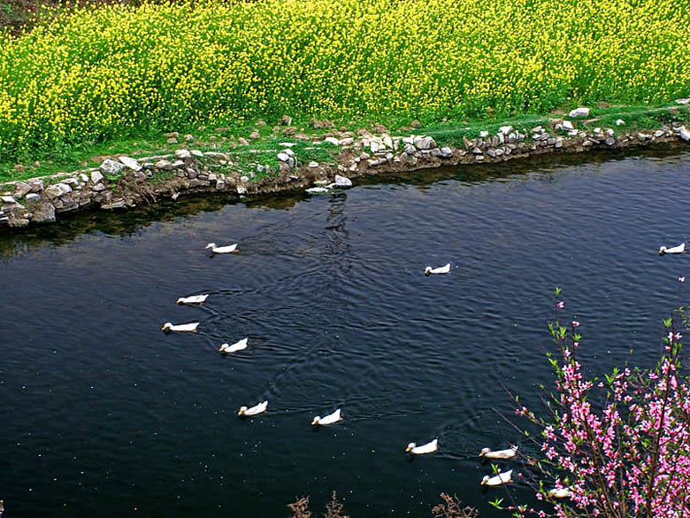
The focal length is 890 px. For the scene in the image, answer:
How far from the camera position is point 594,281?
74.3 feet

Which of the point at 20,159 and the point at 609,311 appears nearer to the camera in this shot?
the point at 609,311

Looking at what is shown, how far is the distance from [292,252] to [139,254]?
13.6 ft

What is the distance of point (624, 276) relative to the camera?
75.0 feet

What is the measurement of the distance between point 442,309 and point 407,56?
16711 millimetres

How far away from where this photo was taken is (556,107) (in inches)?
1384

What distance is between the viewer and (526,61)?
117 ft

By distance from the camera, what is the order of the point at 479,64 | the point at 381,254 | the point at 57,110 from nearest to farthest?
the point at 381,254 → the point at 57,110 → the point at 479,64

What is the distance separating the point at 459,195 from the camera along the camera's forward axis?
94.0ft

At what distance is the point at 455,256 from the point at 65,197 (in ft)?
38.0

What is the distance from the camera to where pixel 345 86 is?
33375mm

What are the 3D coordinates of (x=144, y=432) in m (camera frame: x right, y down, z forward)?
(-3.77, 3.26, 16.77)

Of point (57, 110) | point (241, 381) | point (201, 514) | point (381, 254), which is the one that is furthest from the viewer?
point (57, 110)

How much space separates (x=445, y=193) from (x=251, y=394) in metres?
12.9

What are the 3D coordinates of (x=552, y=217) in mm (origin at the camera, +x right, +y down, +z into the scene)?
(6233, -1249, 26766)

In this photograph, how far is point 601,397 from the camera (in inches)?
695

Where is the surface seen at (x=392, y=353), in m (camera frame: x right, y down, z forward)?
(1.03, 2.06, 19.36)

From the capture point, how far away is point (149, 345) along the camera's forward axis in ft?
64.5

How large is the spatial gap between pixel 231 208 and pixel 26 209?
597 centimetres

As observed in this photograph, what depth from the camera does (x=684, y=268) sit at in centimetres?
2355

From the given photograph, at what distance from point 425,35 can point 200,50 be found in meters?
9.78

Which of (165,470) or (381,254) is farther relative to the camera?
(381,254)

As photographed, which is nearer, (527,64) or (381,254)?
(381,254)
